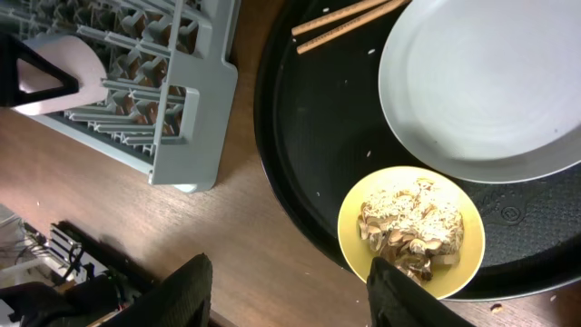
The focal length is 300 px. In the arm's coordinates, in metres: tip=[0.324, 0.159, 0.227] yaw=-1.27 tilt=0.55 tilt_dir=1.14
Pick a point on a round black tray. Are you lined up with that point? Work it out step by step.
Round black tray: pixel (300, 155)
Where the gripper would land: (378, 184)
Offset right in the image ≈ -0.092 m
Offset up in the image ≈ 0.024 m
Image right, in the arm's axes = (cos(yaw), sin(yaw)) = (cos(-1.27), sin(-1.27)) = (0.296, -0.955)
Image up, in the arm's axes = (-sin(yaw), cos(yaw)) = (0.955, 0.296)
Move = offset right · image right + offset up · image up = -0.092 · (0.296, -0.955) + 0.024 · (0.955, 0.296) = (-0.004, 0.095) m
Target = tip + move = (0.324, 0.159) + (-0.004, 0.095) = (0.320, 0.254) m
Length of the move = √((-0.004)² + 0.095²) = 0.095 m
Lined up (within 0.02 m)? 0.095 ≥ 0.02, so no
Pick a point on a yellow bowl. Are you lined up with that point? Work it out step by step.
Yellow bowl: pixel (352, 244)
Where the gripper would land: (378, 184)
Offset right in the image ≈ -0.022 m
Offset up in the image ≈ -0.060 m
Image right, in the arm's axes = (cos(yaw), sin(yaw)) = (cos(-1.27), sin(-1.27)) = (0.296, -0.955)
Image up, in the arm's axes = (-sin(yaw), cos(yaw)) = (0.955, 0.296)
Move = offset right · image right + offset up · image up = -0.022 · (0.296, -0.955) + (-0.060) · (0.955, 0.296) = (-0.064, 0.003) m
Target = tip + move = (0.324, 0.159) + (-0.064, 0.003) = (0.260, 0.162) m
Length of the move = √((-0.064)² + 0.003²) = 0.064 m
Lined up (within 0.02 m)? 0.064 ≥ 0.02, so no
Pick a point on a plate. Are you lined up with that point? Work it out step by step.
Plate: pixel (491, 91)
Where the gripper would land: (378, 184)
Offset right in the image ≈ 0.093 m
Offset up in the image ≈ 0.086 m
Image right, in the arm's axes = (cos(yaw), sin(yaw)) = (cos(-1.27), sin(-1.27)) = (0.296, -0.955)
Image up, in the arm's axes = (-sin(yaw), cos(yaw)) = (0.955, 0.296)
Move = offset right · image right + offset up · image up = 0.093 · (0.296, -0.955) + 0.086 · (0.955, 0.296) = (0.110, -0.063) m
Target = tip + move = (0.324, 0.159) + (0.110, -0.063) = (0.434, 0.096) m
Length of the move = √(0.110² + (-0.063)²) = 0.127 m
Lined up (within 0.02 m)? 0.127 ≥ 0.02, so no
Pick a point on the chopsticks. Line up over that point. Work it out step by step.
Chopsticks: pixel (341, 30)
Where the gripper would land: (378, 184)
Offset right in the image ≈ -0.043 m
Offset up in the image ≈ 0.158 m
Image right, in the arm's axes = (cos(yaw), sin(yaw)) = (cos(-1.27), sin(-1.27)) = (0.296, -0.955)
Image up, in the arm's axes = (-sin(yaw), cos(yaw)) = (0.955, 0.296)
Move = offset right · image right + offset up · image up = -0.043 · (0.296, -0.955) + 0.158 · (0.955, 0.296) = (0.138, 0.088) m
Target = tip + move = (0.324, 0.159) + (0.138, 0.088) = (0.462, 0.247) m
Length of the move = √(0.138² + 0.088²) = 0.164 m
Lined up to begin with (within 0.02 m)? 0.164 ≥ 0.02, so no
